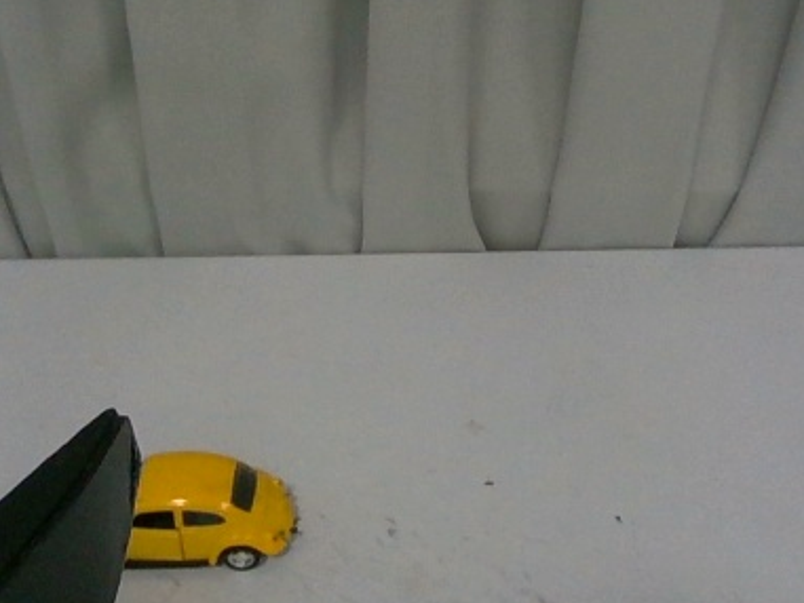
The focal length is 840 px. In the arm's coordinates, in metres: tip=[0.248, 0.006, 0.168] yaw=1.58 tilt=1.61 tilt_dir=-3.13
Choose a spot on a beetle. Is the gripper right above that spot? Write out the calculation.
Beetle: at (201, 509)
Going straight down, the gripper lands: below the image
Gap right in the image ≈ -0.078 m
Gap up in the image ≈ 0.164 m
Image right, in the arm's axes = (cos(yaw), sin(yaw)) = (cos(1.58), sin(1.58)) = (-0.009, 1.000)
Image up, in the arm's axes = (-sin(yaw), cos(yaw)) = (-1.000, -0.009)
Move = gap right * image right + gap up * image up = -0.078 * (-0.009, 1.000) + 0.164 * (-1.000, -0.009) = (-0.163, -0.079) m
Goal = tip + move = (0.248, 0.006) + (-0.163, -0.079) = (0.085, -0.073) m
Distance to move = sqrt((-0.163)^2 + (-0.079)^2) = 0.181 m
Lined up (within 0.02 m)? 0.181 >= 0.02, so no
